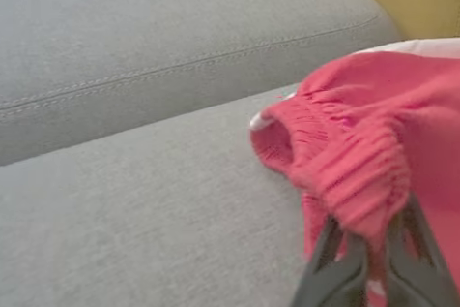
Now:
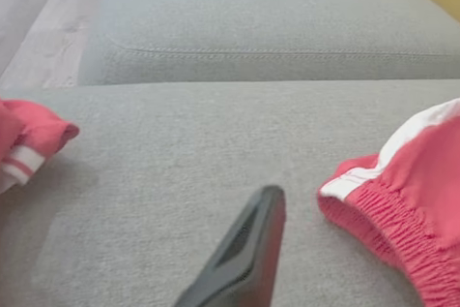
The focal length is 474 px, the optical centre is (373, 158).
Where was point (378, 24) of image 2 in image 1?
[247, 8]
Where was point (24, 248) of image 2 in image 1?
out of view
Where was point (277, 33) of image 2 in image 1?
[111, 52]
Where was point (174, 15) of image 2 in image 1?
out of view
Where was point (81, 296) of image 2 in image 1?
out of view
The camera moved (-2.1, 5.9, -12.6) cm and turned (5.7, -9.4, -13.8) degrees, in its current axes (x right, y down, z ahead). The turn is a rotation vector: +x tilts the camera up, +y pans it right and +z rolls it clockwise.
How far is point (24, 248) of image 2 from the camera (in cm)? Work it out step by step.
In image 1: out of view, so can't triangulate
Depth by eye ≈ 21.8 cm
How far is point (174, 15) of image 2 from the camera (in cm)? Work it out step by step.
In image 1: out of view, so can't triangulate
Depth by eye ≈ 57.6 cm
